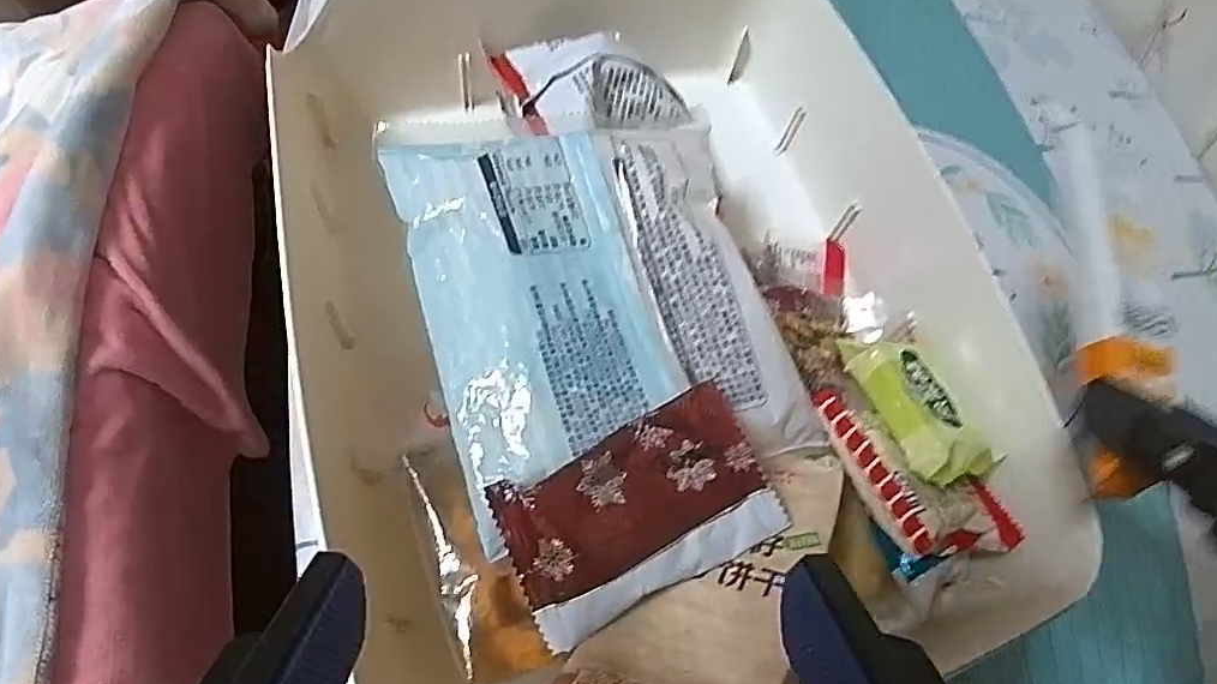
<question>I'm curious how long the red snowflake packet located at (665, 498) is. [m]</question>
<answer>0.08 m.</answer>
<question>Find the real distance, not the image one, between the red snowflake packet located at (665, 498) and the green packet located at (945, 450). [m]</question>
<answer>0.11 m.</answer>
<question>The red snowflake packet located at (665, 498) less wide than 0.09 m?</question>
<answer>Yes.</answer>
